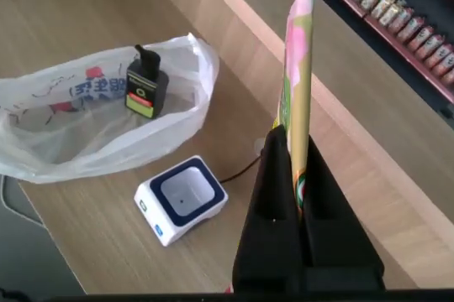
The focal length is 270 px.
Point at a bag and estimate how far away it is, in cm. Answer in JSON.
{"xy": [71, 134], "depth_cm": 45.4}
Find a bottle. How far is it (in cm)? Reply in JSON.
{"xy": [147, 78], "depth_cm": 45.2}
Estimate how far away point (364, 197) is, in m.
0.549
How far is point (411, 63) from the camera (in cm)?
168.8
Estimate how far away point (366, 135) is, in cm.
29.8
